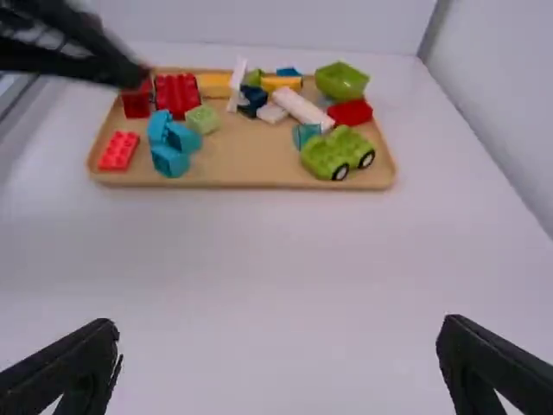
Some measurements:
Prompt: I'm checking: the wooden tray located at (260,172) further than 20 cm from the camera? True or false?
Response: True

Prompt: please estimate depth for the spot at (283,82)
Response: 51.5 cm

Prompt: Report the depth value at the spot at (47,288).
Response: 30.1 cm

